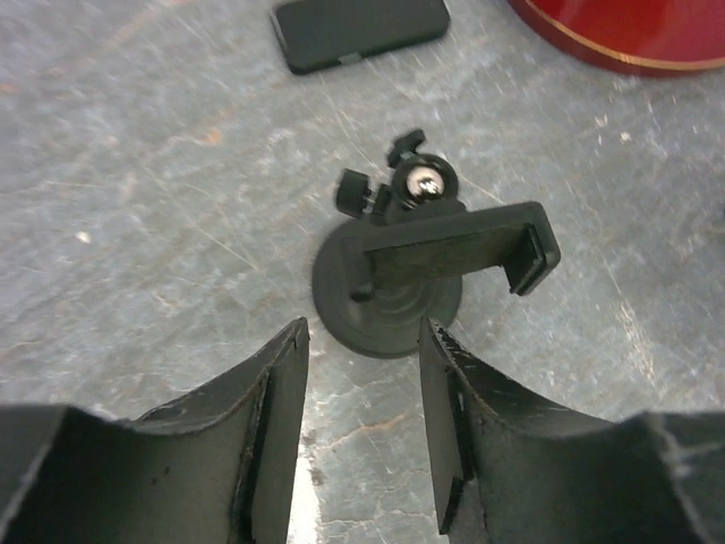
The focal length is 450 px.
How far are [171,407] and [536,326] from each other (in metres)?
0.303

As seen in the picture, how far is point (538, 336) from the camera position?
33.2 cm

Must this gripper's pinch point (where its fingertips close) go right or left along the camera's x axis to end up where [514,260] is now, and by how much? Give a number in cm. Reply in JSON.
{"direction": "right", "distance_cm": 5.5}

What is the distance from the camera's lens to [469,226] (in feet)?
0.480

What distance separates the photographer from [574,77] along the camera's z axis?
1.286 feet

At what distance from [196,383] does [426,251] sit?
0.235 meters

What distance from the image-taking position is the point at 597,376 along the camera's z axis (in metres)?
0.326

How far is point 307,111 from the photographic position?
14.73 inches

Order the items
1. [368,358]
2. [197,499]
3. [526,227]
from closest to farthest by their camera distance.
[197,499]
[526,227]
[368,358]

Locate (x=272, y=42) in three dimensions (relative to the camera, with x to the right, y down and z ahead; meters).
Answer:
(-0.086, -0.205, 0.391)

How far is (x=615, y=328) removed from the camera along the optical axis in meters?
0.335

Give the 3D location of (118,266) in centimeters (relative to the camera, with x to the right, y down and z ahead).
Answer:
(-19.1, -0.5, 33.5)

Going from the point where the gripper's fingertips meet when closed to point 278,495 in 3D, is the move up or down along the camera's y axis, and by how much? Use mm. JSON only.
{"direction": "down", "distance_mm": 33}

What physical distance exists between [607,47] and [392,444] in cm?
39.2

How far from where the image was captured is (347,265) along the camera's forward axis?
14.5 centimetres

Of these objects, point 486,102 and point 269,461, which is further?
point 486,102

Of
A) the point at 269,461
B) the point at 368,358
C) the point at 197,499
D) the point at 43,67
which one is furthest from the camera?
the point at 43,67

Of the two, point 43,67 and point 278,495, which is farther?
point 43,67

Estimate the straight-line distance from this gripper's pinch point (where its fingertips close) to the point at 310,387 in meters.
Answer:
0.184

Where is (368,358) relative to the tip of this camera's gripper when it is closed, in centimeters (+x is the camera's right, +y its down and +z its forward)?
(0.1, 4.3, 17.4)

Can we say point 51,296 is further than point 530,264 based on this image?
Yes

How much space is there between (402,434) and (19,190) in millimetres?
352

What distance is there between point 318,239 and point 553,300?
0.187m

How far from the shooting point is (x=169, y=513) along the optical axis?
0.055 metres

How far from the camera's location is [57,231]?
0.340 m

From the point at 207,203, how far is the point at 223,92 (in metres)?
0.103

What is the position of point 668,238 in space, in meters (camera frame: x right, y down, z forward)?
(0.243, -0.029, 0.356)
